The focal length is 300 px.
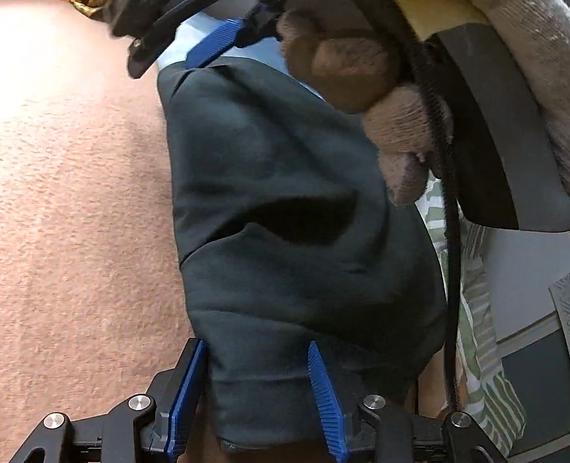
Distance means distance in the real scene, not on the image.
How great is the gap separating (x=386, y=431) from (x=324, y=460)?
0.093 metres

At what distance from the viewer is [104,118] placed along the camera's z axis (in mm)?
140

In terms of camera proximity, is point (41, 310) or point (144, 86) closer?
point (41, 310)

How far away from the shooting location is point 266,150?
157 millimetres

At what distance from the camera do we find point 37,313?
0.072 meters

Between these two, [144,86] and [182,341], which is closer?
[182,341]

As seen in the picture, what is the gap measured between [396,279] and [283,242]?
0.074 meters

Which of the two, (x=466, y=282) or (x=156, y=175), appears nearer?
(x=156, y=175)

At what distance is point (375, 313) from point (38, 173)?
7.01 inches

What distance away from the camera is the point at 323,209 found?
157 millimetres

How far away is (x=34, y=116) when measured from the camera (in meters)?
0.105

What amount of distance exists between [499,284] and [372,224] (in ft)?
3.387

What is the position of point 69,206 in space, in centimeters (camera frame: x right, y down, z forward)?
(-9.0, -1.4, 10.2)

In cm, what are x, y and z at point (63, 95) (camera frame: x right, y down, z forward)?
(-12.6, -8.7, 12.6)

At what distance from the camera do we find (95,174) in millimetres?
119

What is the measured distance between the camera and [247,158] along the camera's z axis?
0.149 m

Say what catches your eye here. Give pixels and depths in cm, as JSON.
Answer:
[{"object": "dark pants", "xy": [294, 238], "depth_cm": 14.4}]

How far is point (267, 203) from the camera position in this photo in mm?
140
